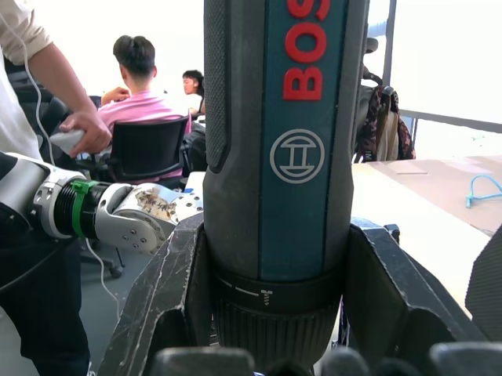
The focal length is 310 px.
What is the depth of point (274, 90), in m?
0.06
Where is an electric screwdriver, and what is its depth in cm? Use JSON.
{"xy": [281, 99], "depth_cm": 6.1}
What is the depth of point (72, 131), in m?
0.63
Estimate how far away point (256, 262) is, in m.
0.07
